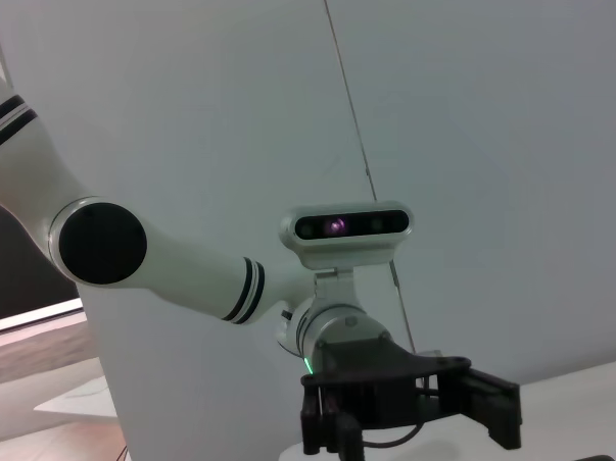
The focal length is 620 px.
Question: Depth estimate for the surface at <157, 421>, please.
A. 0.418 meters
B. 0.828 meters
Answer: B. 0.828 meters

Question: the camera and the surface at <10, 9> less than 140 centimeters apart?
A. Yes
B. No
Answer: A. Yes

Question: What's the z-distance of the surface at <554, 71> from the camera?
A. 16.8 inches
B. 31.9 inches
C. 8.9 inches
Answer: B. 31.9 inches

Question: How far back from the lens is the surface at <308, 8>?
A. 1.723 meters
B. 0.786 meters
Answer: B. 0.786 meters

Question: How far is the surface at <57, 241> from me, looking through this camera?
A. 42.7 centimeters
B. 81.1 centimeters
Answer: A. 42.7 centimeters

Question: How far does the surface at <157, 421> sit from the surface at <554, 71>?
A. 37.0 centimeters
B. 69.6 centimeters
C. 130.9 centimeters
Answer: B. 69.6 centimeters

